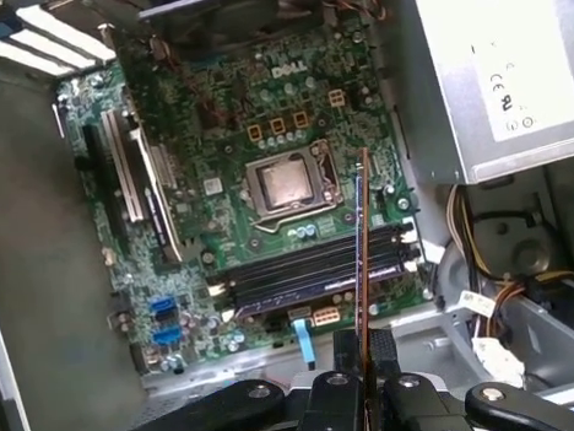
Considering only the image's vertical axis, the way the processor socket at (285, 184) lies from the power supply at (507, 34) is down.
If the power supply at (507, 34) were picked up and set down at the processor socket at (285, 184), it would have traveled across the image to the left.
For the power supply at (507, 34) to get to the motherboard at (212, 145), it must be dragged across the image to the left.
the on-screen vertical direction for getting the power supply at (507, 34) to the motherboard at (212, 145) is down
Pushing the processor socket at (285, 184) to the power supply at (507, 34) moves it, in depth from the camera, closer
